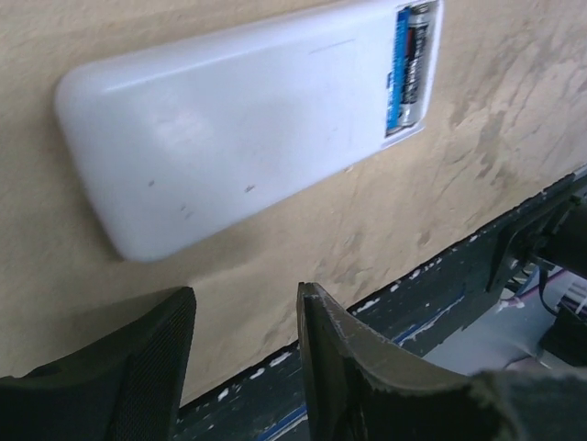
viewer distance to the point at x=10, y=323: 10.8cm.
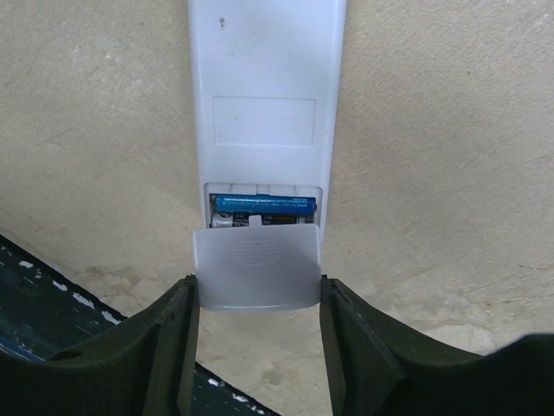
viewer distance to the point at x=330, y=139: 14.5cm.
